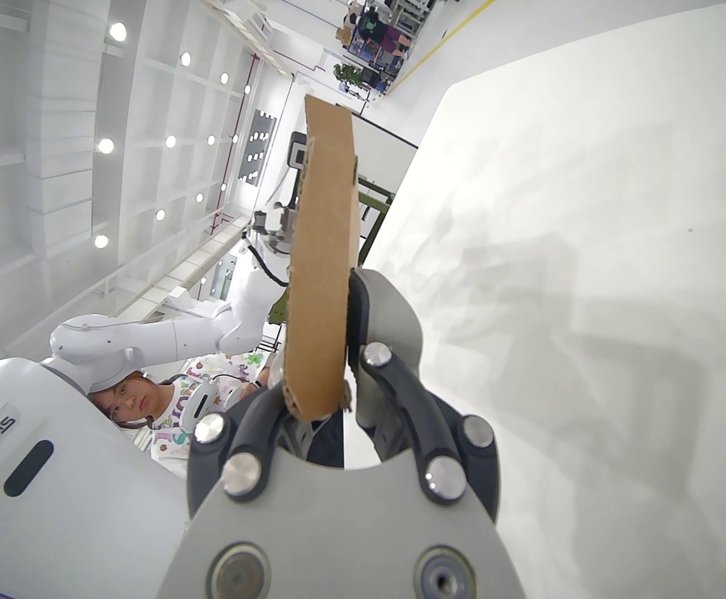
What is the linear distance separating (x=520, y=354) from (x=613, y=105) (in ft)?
0.633

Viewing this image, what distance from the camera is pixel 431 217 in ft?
1.360

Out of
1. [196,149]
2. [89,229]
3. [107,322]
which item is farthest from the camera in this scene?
[196,149]

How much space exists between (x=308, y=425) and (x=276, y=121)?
21.830 feet

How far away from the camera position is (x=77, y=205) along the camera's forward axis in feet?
11.896

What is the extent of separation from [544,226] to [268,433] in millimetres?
240

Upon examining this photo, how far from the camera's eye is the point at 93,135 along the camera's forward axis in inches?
137.02

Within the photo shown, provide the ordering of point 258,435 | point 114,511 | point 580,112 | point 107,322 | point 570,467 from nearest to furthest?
1. point 258,435
2. point 570,467
3. point 580,112
4. point 114,511
5. point 107,322

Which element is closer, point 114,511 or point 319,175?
point 319,175

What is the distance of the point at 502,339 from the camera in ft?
0.705

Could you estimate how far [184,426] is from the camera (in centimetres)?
77.0

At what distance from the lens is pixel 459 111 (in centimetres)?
43.4

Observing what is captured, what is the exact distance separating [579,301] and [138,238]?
19.745ft

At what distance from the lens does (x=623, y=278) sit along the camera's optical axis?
14.4 cm

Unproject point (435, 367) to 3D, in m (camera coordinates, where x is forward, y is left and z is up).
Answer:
(0.287, -0.081, -0.095)

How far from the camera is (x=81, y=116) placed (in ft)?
10.446

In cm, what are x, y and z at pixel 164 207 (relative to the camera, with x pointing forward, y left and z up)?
(486.0, 362.1, 131.3)

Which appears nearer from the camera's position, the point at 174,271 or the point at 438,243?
the point at 438,243

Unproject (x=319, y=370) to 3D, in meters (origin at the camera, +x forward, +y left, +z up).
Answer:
(0.078, 0.012, -0.026)

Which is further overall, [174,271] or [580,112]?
[174,271]

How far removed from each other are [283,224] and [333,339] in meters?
0.238

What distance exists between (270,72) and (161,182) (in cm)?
299.9

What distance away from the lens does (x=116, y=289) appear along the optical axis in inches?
173.46
